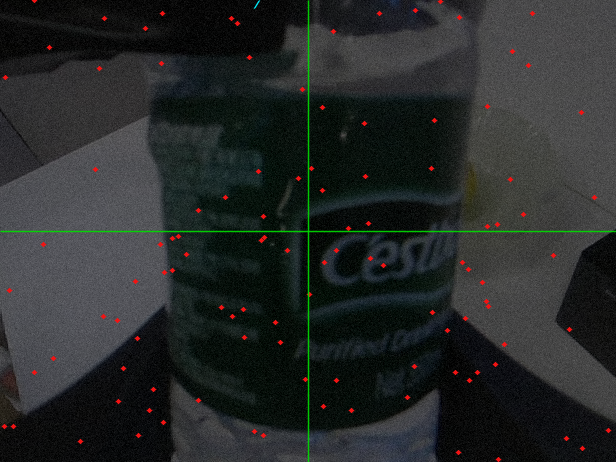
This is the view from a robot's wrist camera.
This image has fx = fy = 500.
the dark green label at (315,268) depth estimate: 7.3 cm
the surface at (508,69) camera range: 72.2 cm
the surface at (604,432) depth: 6.9 cm
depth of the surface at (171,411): 10.2 cm
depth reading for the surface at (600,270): 37.7 cm
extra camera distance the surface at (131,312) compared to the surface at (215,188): 47.8 cm
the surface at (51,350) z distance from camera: 53.9 cm
